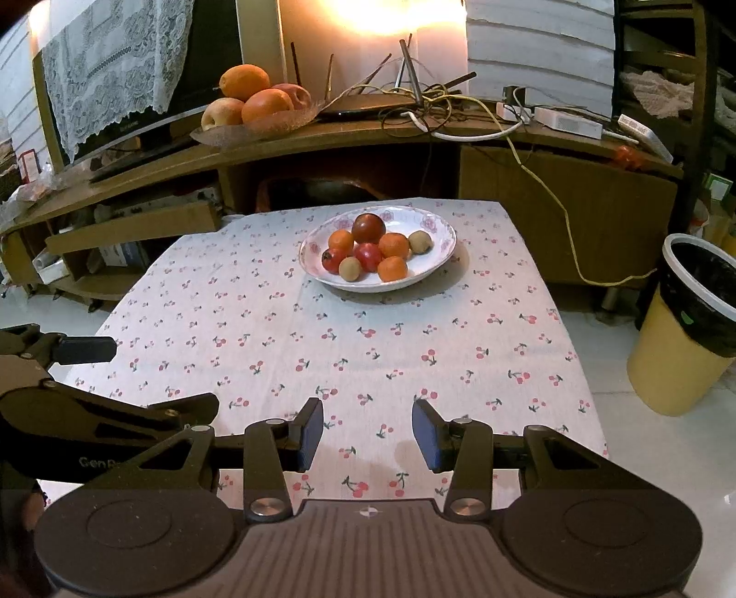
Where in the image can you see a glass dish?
[258,127]

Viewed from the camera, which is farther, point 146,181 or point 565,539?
point 146,181

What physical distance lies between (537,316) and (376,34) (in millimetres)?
789

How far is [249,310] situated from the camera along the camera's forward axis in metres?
0.371

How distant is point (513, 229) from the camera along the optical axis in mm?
440

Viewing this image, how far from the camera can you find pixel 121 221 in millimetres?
565

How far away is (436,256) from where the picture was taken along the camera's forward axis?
38.2 cm

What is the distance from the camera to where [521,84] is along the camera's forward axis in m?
0.609

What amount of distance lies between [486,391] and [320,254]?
26.0 cm

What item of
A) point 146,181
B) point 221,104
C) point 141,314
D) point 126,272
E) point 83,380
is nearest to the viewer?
point 83,380

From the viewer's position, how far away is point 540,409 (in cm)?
23.5

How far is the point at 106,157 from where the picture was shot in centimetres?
84.1

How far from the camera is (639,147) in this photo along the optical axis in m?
0.464

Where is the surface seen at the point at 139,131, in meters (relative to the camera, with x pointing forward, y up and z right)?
(0.638, 0.507, -0.612)

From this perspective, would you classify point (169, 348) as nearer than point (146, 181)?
Yes

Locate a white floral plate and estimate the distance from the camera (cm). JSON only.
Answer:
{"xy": [442, 230], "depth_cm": 39.7}

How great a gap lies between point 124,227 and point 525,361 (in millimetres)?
766

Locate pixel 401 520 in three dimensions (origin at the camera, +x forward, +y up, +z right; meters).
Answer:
(0.053, -0.034, 0.005)

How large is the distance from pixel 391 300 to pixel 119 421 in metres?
0.281

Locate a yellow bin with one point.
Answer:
(686,331)
